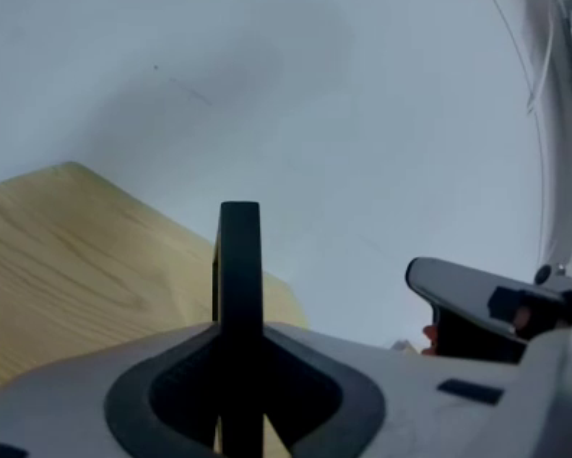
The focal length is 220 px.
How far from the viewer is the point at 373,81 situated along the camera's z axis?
0.44 m

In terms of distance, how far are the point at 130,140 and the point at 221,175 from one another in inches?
7.74

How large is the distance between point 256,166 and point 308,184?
127mm

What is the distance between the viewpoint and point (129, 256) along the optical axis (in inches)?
9.71

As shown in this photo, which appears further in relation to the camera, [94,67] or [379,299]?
[379,299]

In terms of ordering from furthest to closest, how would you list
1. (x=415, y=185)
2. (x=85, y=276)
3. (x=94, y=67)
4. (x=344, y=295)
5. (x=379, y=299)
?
(x=379, y=299) > (x=344, y=295) > (x=415, y=185) > (x=94, y=67) > (x=85, y=276)

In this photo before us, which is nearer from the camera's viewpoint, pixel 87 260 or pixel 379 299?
pixel 87 260

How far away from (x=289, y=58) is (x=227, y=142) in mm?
214

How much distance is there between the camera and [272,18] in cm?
32.1

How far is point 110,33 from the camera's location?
225 mm

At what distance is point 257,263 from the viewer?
94mm

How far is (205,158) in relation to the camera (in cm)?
39.3

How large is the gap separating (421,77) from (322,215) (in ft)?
1.51

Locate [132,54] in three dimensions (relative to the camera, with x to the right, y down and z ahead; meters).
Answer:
(-0.266, -0.324, 0.261)

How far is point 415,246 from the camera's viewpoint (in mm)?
713

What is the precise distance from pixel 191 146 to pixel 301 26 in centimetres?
33.7

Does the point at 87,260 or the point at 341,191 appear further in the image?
the point at 341,191

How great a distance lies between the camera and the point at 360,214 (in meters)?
0.58

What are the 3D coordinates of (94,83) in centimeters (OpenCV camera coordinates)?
(-34.5, -27.6, 25.3)

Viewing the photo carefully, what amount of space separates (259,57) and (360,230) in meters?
0.48

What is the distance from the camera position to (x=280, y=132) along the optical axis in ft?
1.39

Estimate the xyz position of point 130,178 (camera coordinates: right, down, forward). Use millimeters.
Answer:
(-306, -100, 355)

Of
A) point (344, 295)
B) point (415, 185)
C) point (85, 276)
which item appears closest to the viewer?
point (85, 276)
